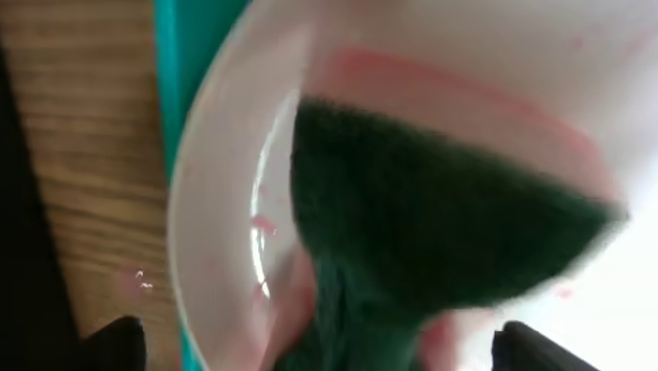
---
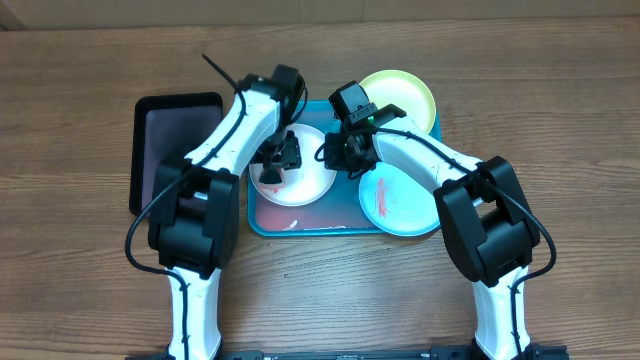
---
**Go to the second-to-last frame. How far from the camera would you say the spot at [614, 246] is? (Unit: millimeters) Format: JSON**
{"result_mm": 104}

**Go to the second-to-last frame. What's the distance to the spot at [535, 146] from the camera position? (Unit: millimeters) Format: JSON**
{"result_mm": 95}

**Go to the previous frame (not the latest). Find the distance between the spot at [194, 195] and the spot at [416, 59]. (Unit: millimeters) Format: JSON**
{"result_mm": 58}

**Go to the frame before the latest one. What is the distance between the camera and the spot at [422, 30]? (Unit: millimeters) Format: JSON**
{"result_mm": 92}

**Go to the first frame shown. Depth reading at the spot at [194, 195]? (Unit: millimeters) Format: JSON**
{"result_mm": 102}

